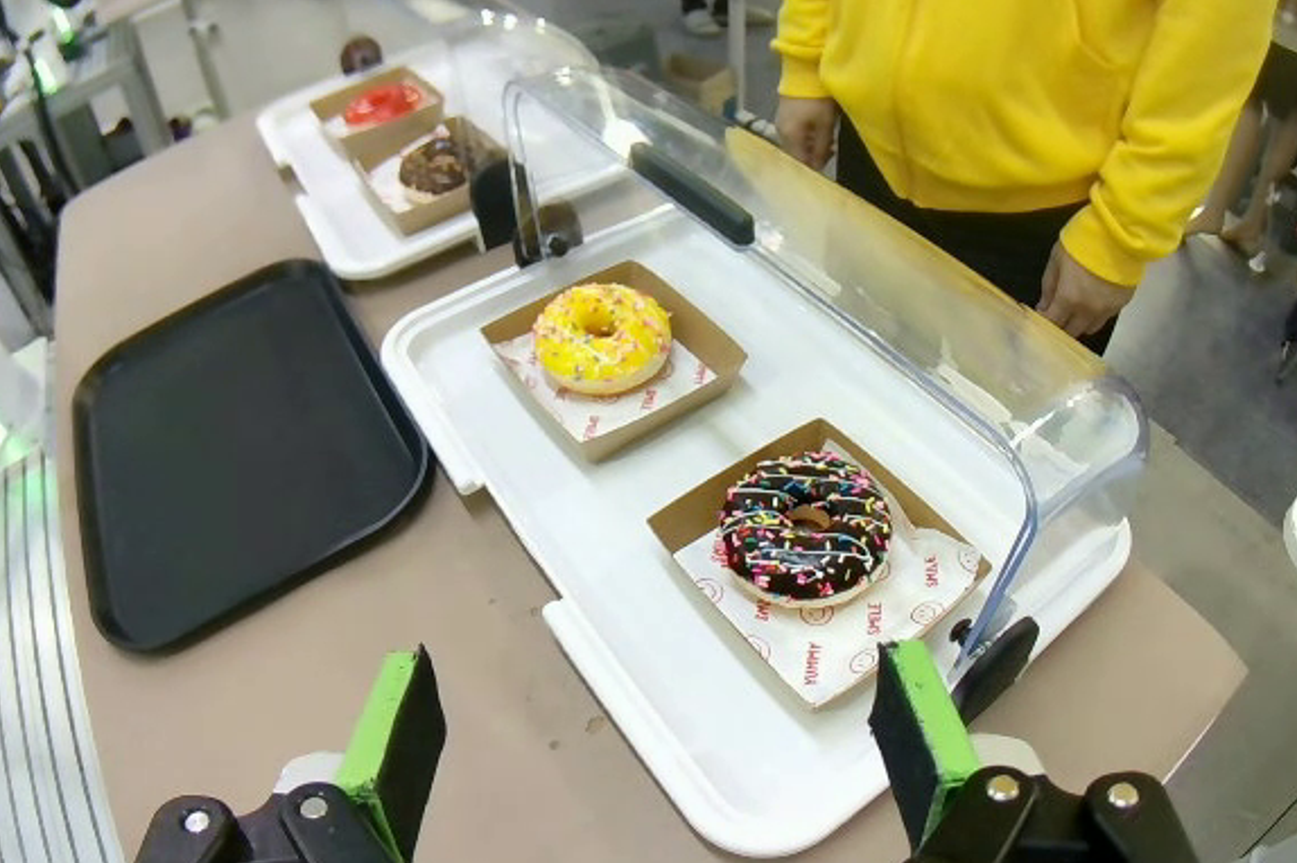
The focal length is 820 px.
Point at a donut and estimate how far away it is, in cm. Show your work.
Location: (805, 525)
Opposite edges: (724, 547), (888, 515)
Span in pixels = sqrt((888 - 724)^2 + (547 - 515)^2) = 167 px
Physical span ≈ 9.1 cm
Depth = focal length * physical span / span in pixels = 820 * 9.1 / 167 = 44.7 cm
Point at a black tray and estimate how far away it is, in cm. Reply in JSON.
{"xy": [247, 443], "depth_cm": 55.6}
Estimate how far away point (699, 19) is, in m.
2.739
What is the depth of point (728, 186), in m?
0.388
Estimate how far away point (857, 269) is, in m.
0.350
